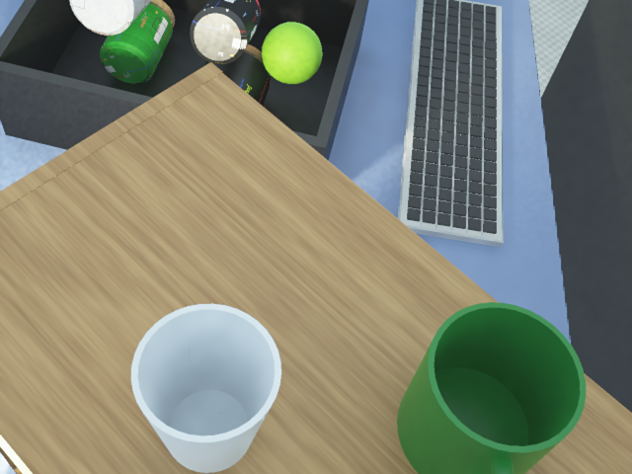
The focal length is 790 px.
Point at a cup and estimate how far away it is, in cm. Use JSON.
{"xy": [206, 383], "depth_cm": 43.5}
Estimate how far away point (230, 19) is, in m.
0.883
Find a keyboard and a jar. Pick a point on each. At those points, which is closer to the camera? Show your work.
Keyboard: pixel (454, 123), depth ≈ 105.8 cm
Jar: pixel (224, 29), depth ≈ 88.9 cm
Depths: 88.9 < 105.8
Closer to the camera: jar
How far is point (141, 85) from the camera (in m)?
1.054
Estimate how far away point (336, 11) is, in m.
1.081
